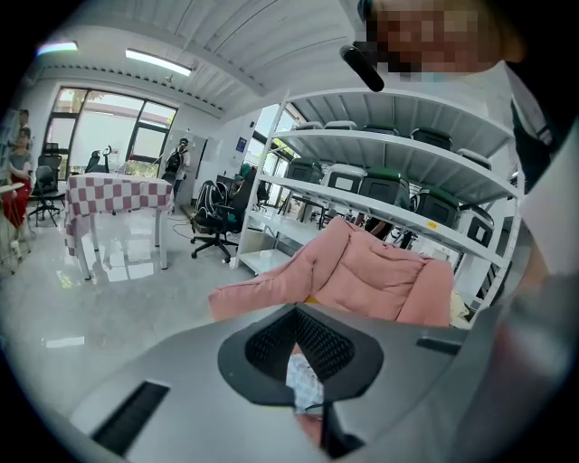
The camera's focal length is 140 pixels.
Checking the point at column 176, row 222 against the point at column 295, row 259, the farther from the camera turns out to be the point at column 176, row 222.
The estimated depth of the point at column 204, row 245 from the camera is 5 feet.
The point at column 202, row 271 lies at roughly 4 feet from the camera.
From the lens, the point at column 240, row 263 is about 5 feet away.
The distance from the camera to the point at column 384, row 188 is 2 feet.
The distance from the point at column 204, row 245 to the point at column 384, row 188 is 6 feet.
